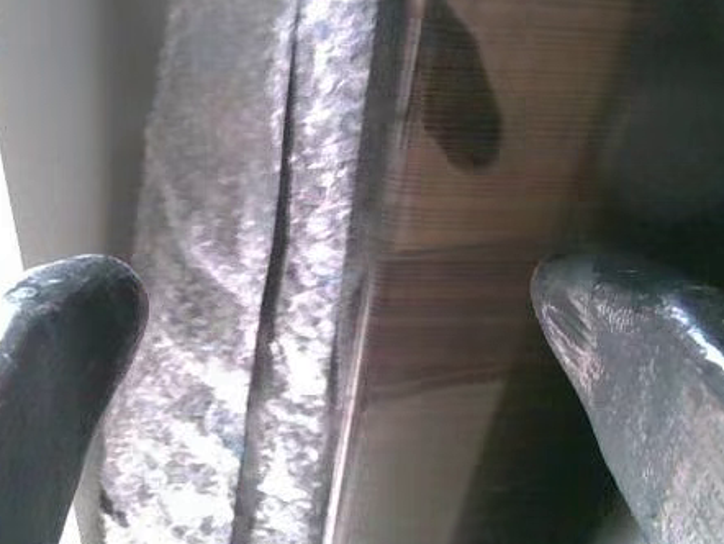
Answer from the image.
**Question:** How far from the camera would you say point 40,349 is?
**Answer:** 6.9 cm.

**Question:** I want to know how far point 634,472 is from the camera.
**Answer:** 9.0 cm.

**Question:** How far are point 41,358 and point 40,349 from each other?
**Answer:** 0.1 cm.

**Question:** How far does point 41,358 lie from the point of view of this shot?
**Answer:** 6.9 cm.

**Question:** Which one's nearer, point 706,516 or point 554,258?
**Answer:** Point 706,516.

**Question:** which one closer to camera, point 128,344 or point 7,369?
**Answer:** Point 7,369.

